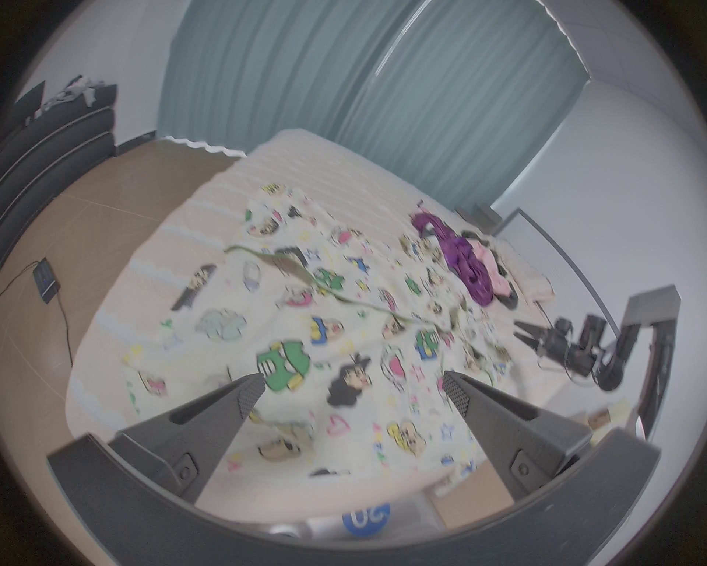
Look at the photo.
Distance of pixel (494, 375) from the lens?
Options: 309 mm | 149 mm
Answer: 309 mm
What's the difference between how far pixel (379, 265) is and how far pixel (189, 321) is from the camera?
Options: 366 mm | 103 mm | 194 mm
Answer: 194 mm
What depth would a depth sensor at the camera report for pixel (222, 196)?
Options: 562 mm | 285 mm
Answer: 285 mm
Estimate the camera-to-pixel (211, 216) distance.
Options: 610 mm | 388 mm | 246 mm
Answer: 246 mm
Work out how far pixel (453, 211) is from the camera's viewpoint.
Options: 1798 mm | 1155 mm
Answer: 1798 mm
